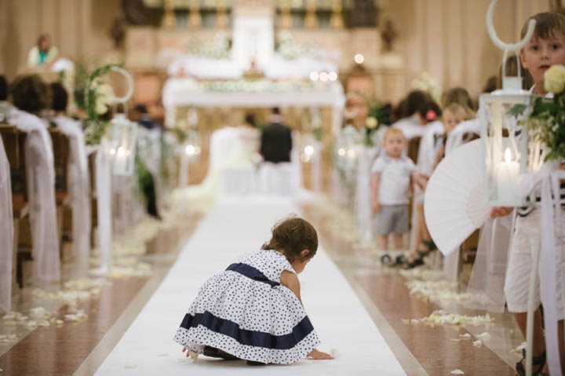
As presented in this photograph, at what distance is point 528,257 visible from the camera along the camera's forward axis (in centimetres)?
596

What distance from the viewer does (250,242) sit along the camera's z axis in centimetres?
1480

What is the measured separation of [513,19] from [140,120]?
17.4 ft

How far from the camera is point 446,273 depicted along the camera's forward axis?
35.1 ft

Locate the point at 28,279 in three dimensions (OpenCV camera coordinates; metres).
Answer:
(-1.99, 0.71, 10.95)

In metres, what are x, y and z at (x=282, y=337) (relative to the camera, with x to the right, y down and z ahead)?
(0.00, 0.70, 6.56)

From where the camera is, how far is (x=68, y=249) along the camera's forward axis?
43.2ft

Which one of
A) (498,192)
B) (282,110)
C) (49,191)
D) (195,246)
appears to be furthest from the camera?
(282,110)

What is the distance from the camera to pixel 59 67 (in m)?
22.4

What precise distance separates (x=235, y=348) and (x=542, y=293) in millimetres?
1567

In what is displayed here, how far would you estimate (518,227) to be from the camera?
6006mm

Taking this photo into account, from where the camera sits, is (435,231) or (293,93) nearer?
(435,231)

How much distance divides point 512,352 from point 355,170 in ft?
38.0

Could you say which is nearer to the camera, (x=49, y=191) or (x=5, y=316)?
(x=5, y=316)

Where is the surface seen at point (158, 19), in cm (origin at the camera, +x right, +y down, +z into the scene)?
(-311, -424, 3518)

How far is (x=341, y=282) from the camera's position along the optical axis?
10855mm

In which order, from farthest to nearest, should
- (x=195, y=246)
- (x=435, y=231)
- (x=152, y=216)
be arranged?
1. (x=152, y=216)
2. (x=195, y=246)
3. (x=435, y=231)

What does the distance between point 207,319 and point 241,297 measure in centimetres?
19

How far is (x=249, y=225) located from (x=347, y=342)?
10.2m

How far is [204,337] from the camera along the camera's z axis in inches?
257

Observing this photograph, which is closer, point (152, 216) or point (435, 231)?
point (435, 231)

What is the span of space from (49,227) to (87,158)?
2625 mm

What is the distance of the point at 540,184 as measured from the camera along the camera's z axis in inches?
225
